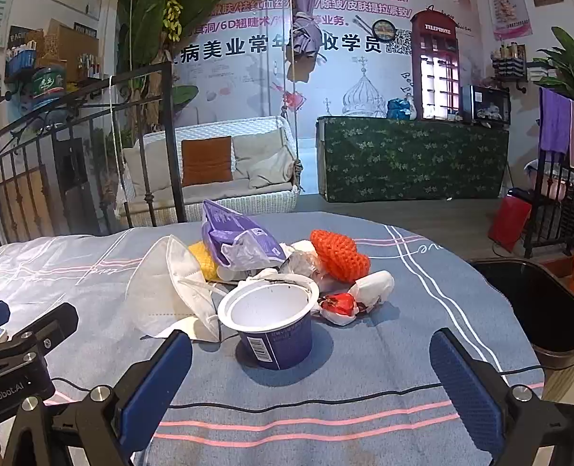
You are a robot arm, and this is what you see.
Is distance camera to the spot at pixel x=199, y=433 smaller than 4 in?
nope

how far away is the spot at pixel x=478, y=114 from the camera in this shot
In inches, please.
It's roughly 87.9 in from the lens.

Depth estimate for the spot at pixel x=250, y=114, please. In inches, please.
The spot at pixel x=250, y=114 sits about 100.6 in away.

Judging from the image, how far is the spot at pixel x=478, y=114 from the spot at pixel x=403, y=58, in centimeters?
Around 91.2 cm.

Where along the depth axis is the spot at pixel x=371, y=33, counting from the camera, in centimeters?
Maybe 226.7 cm.

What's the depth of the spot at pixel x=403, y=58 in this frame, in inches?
The depth is 92.6 in.

